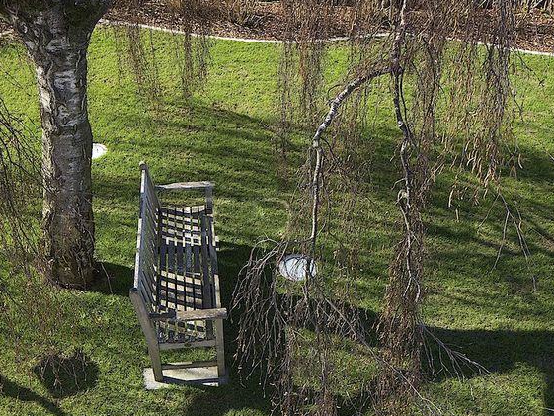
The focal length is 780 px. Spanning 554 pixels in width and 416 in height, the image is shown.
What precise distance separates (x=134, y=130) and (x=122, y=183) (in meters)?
0.76

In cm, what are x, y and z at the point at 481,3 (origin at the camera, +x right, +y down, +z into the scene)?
(85, -85, 326)

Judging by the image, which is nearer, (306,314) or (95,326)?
(306,314)

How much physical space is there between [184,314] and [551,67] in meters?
5.14

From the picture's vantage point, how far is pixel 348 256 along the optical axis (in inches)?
129

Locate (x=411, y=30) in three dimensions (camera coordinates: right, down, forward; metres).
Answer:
(0.58, -0.77, 3.39)

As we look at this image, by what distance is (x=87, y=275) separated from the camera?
5.26m

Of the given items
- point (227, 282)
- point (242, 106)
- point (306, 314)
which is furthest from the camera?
point (242, 106)

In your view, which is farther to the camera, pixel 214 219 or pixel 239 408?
pixel 214 219

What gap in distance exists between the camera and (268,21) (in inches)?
337

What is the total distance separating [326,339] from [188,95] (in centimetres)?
423

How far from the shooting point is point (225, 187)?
20.8 feet

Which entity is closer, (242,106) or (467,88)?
(467,88)

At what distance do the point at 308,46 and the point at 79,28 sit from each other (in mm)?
1547

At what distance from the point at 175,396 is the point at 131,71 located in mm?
3853

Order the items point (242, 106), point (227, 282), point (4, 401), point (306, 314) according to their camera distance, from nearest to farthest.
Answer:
point (306, 314) < point (4, 401) < point (227, 282) < point (242, 106)

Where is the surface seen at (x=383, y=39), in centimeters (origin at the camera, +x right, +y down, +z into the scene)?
(54, -86, 398)

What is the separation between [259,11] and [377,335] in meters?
4.89

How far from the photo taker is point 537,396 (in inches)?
187

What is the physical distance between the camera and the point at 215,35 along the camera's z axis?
835 cm

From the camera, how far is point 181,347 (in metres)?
4.53

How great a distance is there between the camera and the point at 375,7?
15.3 ft

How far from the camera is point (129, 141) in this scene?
22.2 ft
